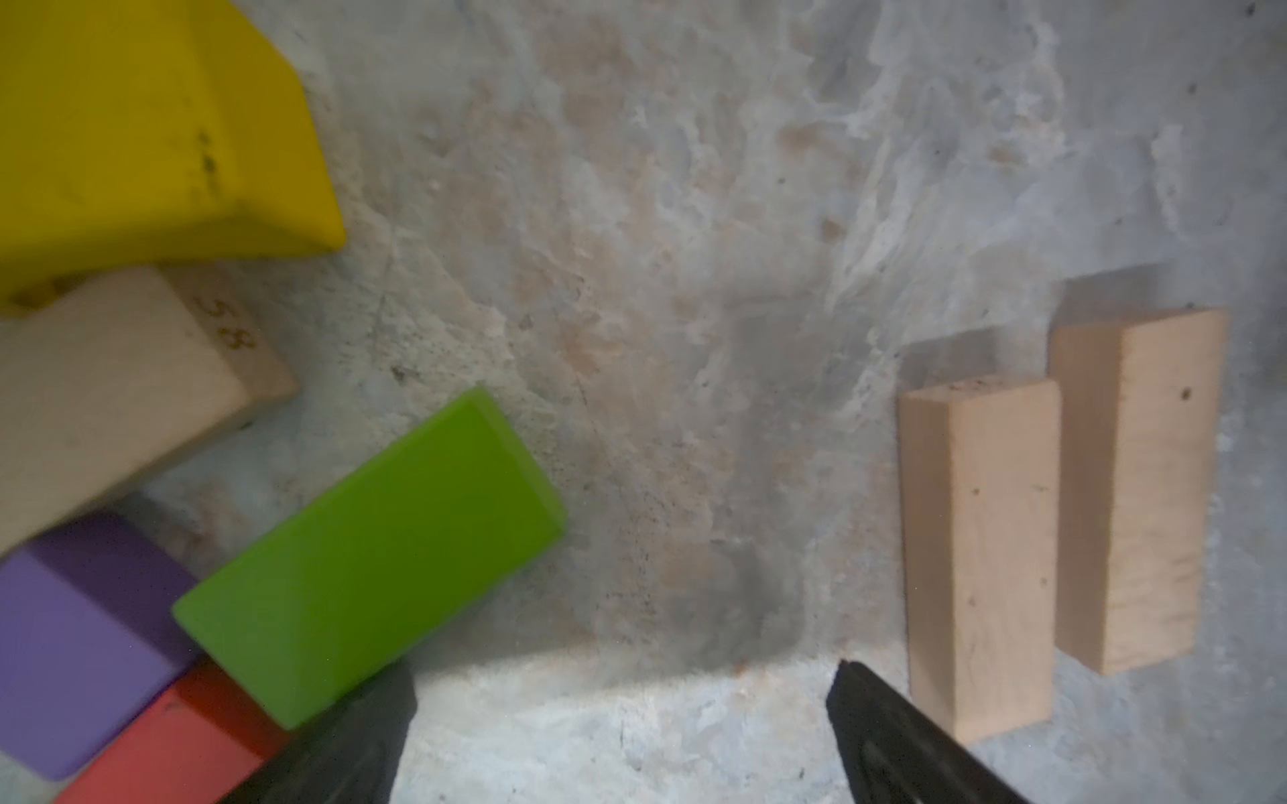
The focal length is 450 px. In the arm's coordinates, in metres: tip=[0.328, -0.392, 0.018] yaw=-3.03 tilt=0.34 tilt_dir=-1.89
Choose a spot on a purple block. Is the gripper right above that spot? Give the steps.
Purple block: pixel (96, 646)
Spot straight below the gripper: (611, 660)
Offset right in the picture ≈ -0.086 m
Offset up in the picture ≈ 0.022 m
Picture right, in the arm's axes = (cos(yaw), sin(yaw)) = (cos(-3.03), sin(-3.03)) = (-0.994, -0.111)
Picture up, in the arm's axes = (-sin(yaw), cos(yaw)) = (0.111, -0.994)
Move = offset right × picture right + offset up × picture up = -0.086 × (-0.994, -0.111) + 0.022 × (0.111, -0.994) = (0.088, -0.012) m
Goal = tip + move = (0.328, -0.392) + (0.088, -0.012) = (0.416, -0.404) m
Distance to move = √(0.088² + (-0.012)²) = 0.089 m
Lined up (within 0.02 m)? 0.089 ≥ 0.02, so no
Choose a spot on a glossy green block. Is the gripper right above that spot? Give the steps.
Glossy green block: pixel (449, 509)
Spot straight below the gripper: (611, 660)
Offset right in the picture ≈ -0.029 m
Offset up in the picture ≈ 0.040 m
Picture right, in the arm's axes = (cos(yaw), sin(yaw)) = (cos(-3.03), sin(-3.03)) = (-0.994, -0.111)
Picture up, in the arm's axes = (-sin(yaw), cos(yaw)) = (0.111, -0.994)
Move = offset right × picture right + offset up × picture up = -0.029 × (-0.994, -0.111) + 0.040 × (0.111, -0.994) = (0.033, -0.037) m
Goal = tip + move = (0.328, -0.392) + (0.033, -0.037) = (0.361, -0.429) m
Distance to move = √(0.033² + (-0.037)²) = 0.050 m
Lined up (within 0.02 m)? 0.050 ≥ 0.02, so no
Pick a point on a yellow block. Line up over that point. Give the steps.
Yellow block: pixel (163, 155)
Spot straight below the gripper: (611, 660)
Offset right in the picture ≈ -0.055 m
Offset up in the picture ≈ 0.087 m
Picture right, in the arm's axes = (cos(yaw), sin(yaw)) = (cos(-3.03), sin(-3.03)) = (-0.994, -0.111)
Picture up, in the arm's axes = (-sin(yaw), cos(yaw)) = (0.111, -0.994)
Move = offset right × picture right + offset up × picture up = -0.055 × (-0.994, -0.111) + 0.087 × (0.111, -0.994) = (0.064, -0.080) m
Goal = tip + move = (0.328, -0.392) + (0.064, -0.080) = (0.392, -0.472) m
Distance to move = √(0.064² + (-0.080)²) = 0.102 m
Lined up before moving (within 0.02 m)? 0.102 ≥ 0.02, so no
